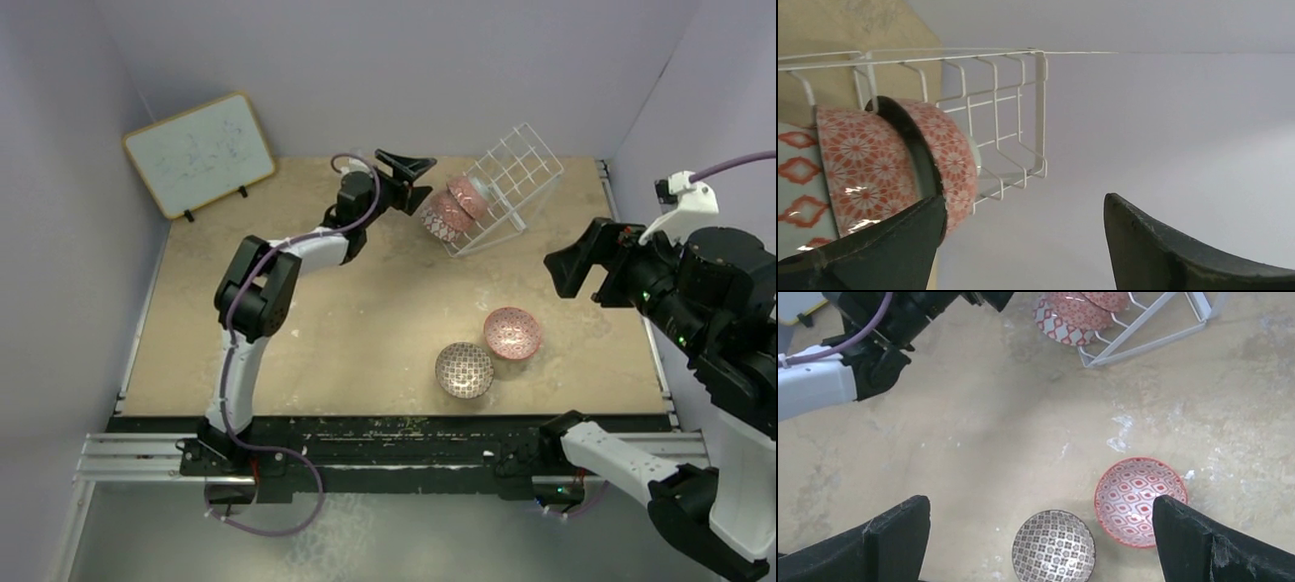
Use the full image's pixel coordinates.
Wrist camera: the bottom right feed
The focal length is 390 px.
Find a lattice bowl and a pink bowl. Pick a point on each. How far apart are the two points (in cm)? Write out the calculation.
Lattice bowl: at (1054, 553), depth ≈ 53.2 cm
Pink bowl: at (1140, 501), depth ≈ 52.9 cm
Gap in the image plane ≈ 13.7 cm
Depth gap = 53.2 - 52.9 = 0.3 cm
Distance = sqrt(gap in the image plane^2 + depth gap^2) = sqrt(13.7^2 + 0.3^2) = 13.7 cm
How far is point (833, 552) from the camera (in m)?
0.092
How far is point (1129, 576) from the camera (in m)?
0.534
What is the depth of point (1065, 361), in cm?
64.8
